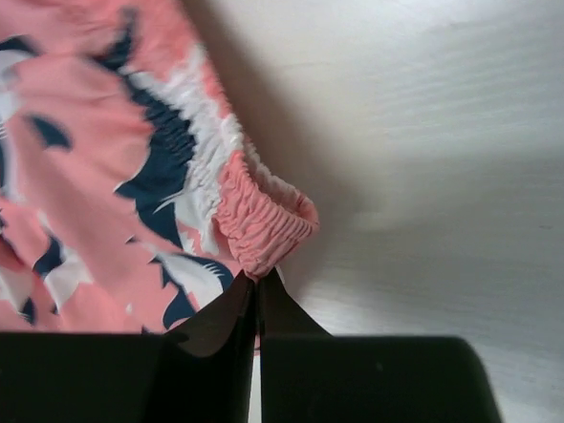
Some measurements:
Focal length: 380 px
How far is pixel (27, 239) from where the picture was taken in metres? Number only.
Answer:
0.225
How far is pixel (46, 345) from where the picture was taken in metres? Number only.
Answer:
0.032
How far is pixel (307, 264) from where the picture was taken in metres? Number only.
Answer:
0.177
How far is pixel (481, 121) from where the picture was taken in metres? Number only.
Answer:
0.105
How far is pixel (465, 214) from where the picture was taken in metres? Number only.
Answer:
0.122
